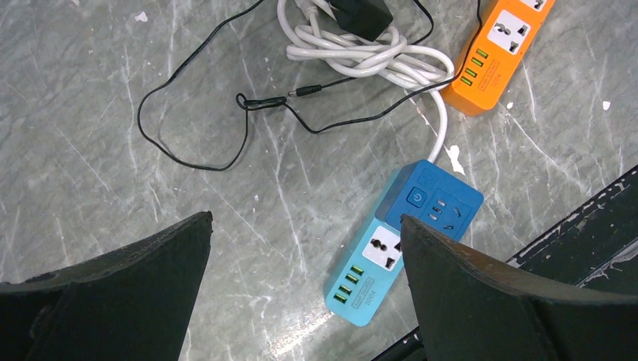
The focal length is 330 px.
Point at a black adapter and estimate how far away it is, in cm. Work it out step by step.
Pixel: (364, 16)
Opposite edges: (336, 20), (392, 20)
Apparent span = 392 - 336 = 56 px
Physical span ≈ 5.1 cm
Depth = focal length * physical span / apparent span = 330 * 5.1 / 56 = 30.1 cm
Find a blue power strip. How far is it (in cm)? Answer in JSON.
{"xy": [426, 195], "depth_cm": 25.1}
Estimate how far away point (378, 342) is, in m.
0.343
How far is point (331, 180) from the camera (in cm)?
34.1
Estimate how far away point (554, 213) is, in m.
0.348
